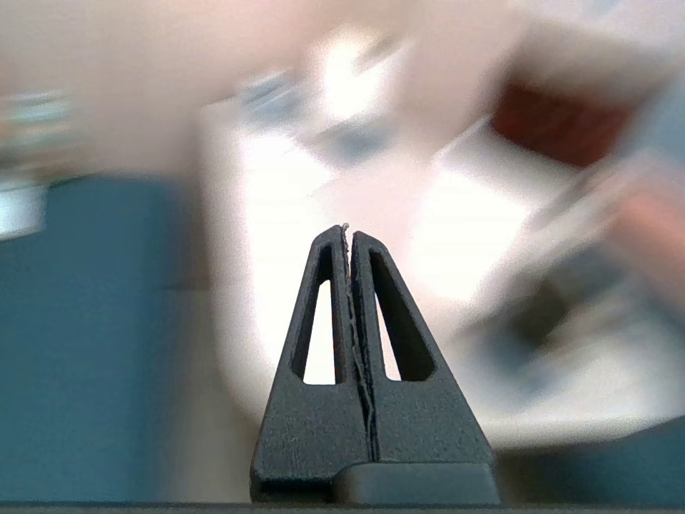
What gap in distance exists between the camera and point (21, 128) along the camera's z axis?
3.500ft

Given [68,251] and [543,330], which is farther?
[68,251]

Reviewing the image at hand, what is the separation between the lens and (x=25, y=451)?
2.142 ft

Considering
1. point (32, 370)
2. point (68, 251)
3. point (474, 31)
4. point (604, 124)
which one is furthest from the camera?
point (474, 31)

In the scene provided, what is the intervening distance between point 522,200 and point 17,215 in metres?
1.178

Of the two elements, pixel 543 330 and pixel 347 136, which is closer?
pixel 543 330

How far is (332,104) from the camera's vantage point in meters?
1.210

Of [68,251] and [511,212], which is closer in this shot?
[511,212]

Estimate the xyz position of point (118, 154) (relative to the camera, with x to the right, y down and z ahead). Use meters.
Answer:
(-0.686, -0.314, 1.373)

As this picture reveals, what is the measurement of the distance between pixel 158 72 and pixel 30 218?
53.1 centimetres

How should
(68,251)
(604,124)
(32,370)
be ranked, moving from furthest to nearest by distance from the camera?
1. (68,251)
2. (32,370)
3. (604,124)

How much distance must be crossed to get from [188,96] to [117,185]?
0.350 metres

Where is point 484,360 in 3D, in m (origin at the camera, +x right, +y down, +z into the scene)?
(0.183, 0.135, 0.624)

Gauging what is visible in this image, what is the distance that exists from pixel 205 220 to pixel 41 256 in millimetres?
621

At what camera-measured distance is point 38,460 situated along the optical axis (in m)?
0.647

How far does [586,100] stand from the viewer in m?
0.545

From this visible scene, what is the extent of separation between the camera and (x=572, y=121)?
0.557 meters

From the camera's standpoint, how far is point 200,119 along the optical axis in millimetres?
1394

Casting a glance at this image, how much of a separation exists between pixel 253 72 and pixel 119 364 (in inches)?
36.65

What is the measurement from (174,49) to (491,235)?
42.47 inches

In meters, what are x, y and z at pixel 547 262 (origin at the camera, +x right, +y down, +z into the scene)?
(0.260, 0.007, 0.618)

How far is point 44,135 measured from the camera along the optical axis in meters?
1.104

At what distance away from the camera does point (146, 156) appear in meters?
1.402
